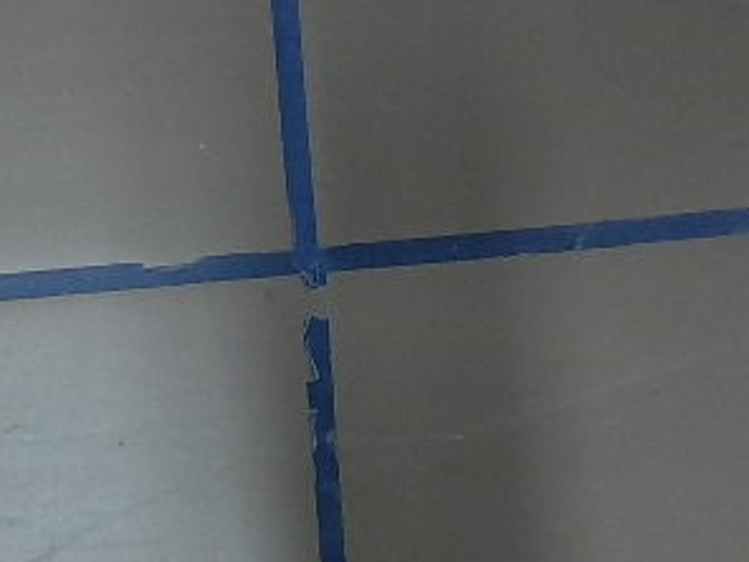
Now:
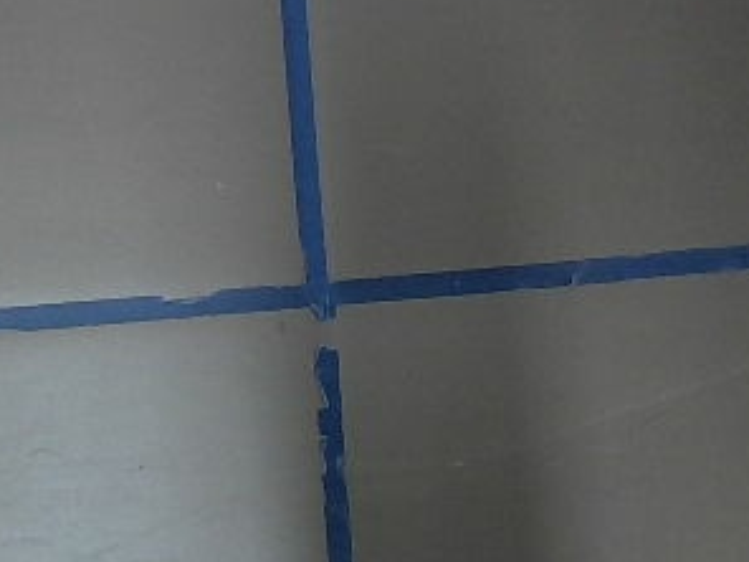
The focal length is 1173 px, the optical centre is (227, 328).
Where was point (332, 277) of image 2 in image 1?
[323, 242]
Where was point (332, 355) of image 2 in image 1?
[323, 325]
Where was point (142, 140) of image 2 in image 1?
[120, 97]
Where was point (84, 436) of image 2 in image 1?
[61, 411]
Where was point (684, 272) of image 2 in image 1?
[693, 235]
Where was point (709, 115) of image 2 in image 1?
[722, 68]
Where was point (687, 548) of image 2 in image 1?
[693, 524]
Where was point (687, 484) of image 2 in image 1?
[693, 458]
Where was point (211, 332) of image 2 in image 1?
[194, 301]
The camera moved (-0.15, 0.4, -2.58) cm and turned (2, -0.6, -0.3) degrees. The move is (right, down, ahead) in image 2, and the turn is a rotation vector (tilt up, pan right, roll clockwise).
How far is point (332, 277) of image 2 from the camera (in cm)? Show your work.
Match in image 1: (323, 242)
Lens distortion: small
With the camera's turn undone = (323, 242) rotated by (-2, 0.6, 0.3) degrees = (336, 284)
Disparity in y = 284 - 277 = 7 px, too small to triangulate
Depth by eye ≈ 47.3 cm
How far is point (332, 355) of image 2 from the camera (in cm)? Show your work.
Match in image 1: (323, 325)
Lens distortion: small
With the camera's turn undone = (323, 325) rotated by (-2, 0.6, 0.3) degrees = (335, 367)
Disparity in y = 367 - 355 = 12 px
Pixels from centre = 367 - 328 = 39 px
Depth = (focal length · move down - pixels from centre · move ahead) / disparity = (1173 · 0.4 - 39 · (-2.58)) / 12 = (469.2 - (-100.62)) / 12 = 569.82 / 12 = 47.5 cm
